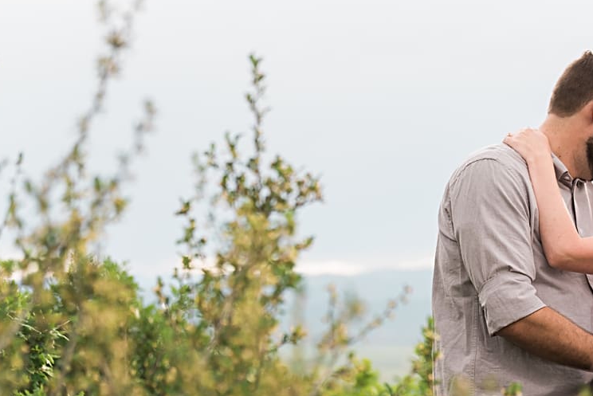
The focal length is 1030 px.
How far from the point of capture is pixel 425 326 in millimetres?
5667

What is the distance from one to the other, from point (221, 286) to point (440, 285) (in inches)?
61.8

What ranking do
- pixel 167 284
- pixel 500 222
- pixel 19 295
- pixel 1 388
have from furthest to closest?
pixel 19 295
pixel 500 222
pixel 167 284
pixel 1 388

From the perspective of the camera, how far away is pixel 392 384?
4647mm

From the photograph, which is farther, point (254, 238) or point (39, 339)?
point (39, 339)

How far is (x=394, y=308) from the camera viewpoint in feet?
6.68

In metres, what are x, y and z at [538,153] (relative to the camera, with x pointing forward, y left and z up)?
(3.35, -0.80, 0.15)

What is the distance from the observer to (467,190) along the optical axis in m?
3.25

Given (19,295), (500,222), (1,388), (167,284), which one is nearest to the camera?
(1,388)

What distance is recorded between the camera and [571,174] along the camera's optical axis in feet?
11.6

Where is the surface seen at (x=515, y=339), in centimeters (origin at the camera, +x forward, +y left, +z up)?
(311, -67, -43)

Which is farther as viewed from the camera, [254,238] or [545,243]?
[545,243]

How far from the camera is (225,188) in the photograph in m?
2.37

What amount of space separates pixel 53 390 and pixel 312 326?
48 centimetres

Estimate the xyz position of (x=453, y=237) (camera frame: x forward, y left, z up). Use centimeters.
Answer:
(334, -52, -13)

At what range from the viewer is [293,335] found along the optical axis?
1876mm

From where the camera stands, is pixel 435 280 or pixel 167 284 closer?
pixel 167 284

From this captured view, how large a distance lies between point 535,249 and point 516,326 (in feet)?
1.04

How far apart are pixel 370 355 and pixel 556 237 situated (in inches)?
28.6

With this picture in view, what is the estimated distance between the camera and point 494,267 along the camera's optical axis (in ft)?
10.1

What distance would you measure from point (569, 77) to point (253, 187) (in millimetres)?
1610

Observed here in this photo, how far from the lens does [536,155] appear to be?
3341mm

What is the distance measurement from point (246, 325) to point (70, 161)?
2.48ft
